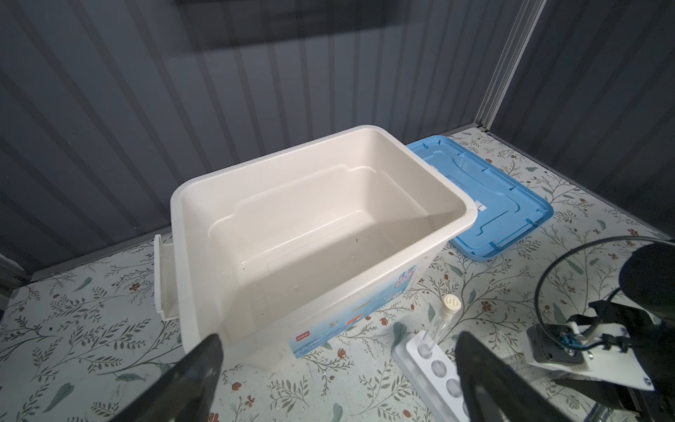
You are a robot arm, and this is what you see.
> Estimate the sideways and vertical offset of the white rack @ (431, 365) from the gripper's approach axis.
It's 11.6cm to the right and 19.8cm down.
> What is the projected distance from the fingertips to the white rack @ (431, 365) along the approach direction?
Around 11.5cm forward.
